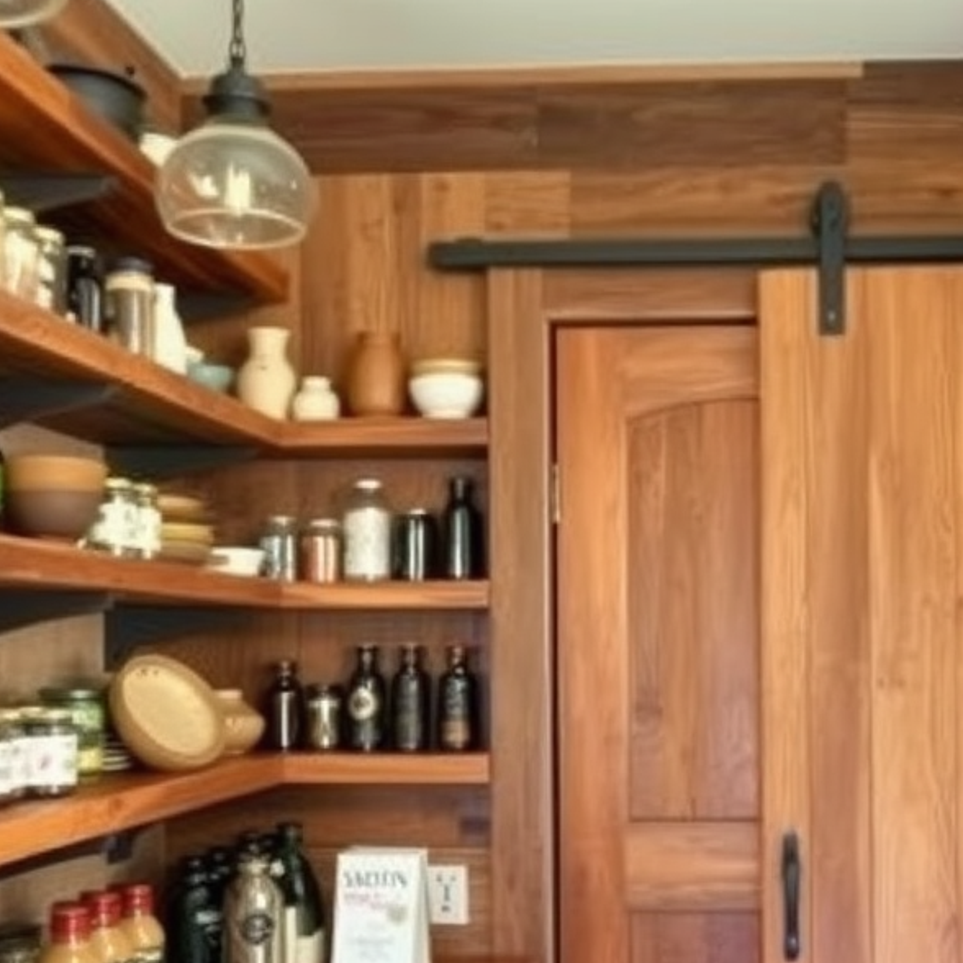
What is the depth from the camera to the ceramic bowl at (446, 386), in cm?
267.2
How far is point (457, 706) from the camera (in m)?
2.69
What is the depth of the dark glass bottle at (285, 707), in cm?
266.2
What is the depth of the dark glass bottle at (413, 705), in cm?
267.6
